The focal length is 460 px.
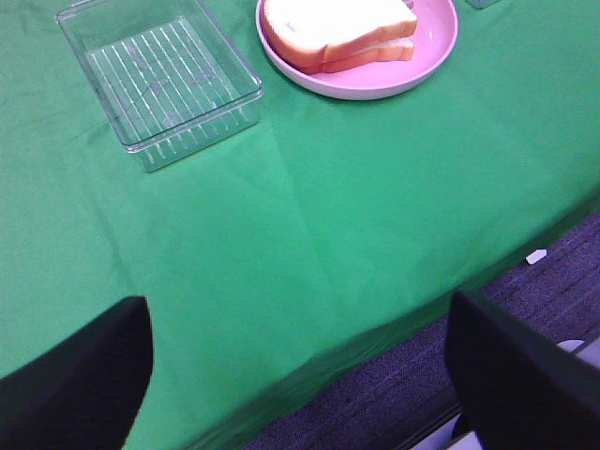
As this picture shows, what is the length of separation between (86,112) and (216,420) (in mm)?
313

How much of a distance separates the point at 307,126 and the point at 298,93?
0.04 meters

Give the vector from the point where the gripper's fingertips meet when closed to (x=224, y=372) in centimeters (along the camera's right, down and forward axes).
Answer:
(-5.4, 9.3, 22.3)

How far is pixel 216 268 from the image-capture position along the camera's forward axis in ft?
1.25

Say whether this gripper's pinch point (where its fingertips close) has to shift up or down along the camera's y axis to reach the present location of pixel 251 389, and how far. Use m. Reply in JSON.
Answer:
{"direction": "down", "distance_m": 0.104}

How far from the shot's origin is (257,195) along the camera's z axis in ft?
1.37

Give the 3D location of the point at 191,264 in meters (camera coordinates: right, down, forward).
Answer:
(-0.088, 0.050, 0.384)

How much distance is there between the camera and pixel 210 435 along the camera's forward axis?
0.34 meters

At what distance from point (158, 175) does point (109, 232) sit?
0.219 ft

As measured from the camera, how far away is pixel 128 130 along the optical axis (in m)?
0.45

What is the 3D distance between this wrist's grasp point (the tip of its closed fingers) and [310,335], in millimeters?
248

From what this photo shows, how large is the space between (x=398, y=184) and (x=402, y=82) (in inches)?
4.03

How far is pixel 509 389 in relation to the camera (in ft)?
0.30

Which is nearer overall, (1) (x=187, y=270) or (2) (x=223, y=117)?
(1) (x=187, y=270)

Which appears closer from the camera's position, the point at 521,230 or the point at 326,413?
the point at 521,230

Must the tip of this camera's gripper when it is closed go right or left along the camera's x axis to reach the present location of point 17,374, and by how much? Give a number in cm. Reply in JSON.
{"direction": "left", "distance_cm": 4.9}

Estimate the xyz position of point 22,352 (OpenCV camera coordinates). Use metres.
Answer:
(-0.205, 0.111, 0.348)

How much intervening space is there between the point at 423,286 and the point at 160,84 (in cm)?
32.2

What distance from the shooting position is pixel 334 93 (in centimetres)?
45.5

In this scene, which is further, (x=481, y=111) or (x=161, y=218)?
(x=481, y=111)

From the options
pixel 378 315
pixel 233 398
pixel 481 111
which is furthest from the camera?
pixel 481 111

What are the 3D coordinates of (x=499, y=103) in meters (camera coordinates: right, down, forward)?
(0.204, -0.102, 0.473)

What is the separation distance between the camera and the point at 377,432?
0.99m

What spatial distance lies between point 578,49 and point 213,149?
0.41 m

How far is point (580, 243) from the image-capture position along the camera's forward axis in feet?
4.03

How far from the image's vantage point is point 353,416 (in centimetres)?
100.3

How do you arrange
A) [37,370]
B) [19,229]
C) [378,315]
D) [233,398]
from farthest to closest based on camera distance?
[19,229] > [378,315] > [233,398] > [37,370]
